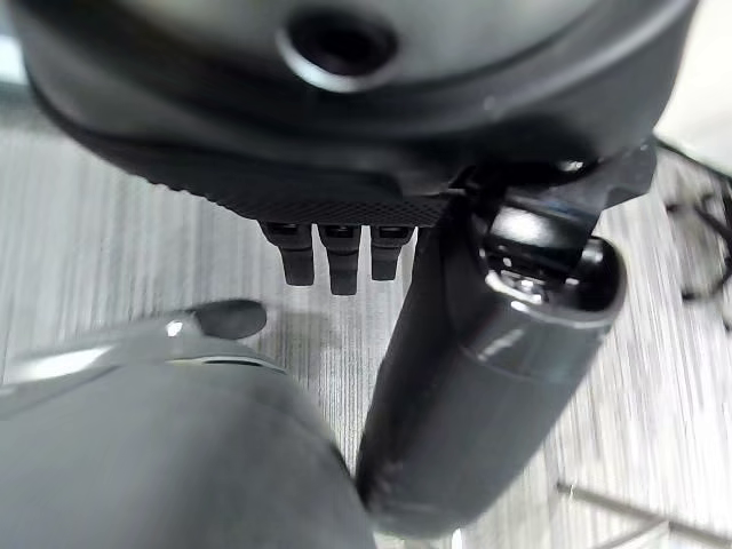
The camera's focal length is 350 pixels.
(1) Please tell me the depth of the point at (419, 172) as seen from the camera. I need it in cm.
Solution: approx. 6.3 cm
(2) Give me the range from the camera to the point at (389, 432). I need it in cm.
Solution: approx. 9.5 cm
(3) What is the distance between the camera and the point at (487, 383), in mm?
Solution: approx. 72 mm
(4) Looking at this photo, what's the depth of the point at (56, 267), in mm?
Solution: approx. 497 mm
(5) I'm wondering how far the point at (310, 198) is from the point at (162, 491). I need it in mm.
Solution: approx. 144 mm
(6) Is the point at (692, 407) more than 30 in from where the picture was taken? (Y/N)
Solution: Y
